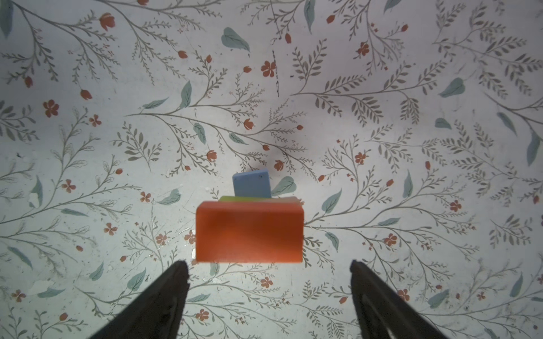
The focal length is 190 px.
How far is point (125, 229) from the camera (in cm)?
21.9
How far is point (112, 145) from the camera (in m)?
0.209
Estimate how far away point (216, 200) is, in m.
0.222
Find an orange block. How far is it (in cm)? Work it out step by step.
Pixel: (244, 232)
Edges: (196, 231), (303, 231)
Apparent size = 303 - 196 = 107 px
Actual size ~ 5.7 cm
Distance = focal length * actual size / apparent size = 190 * 5.7 / 107 = 10.1 cm
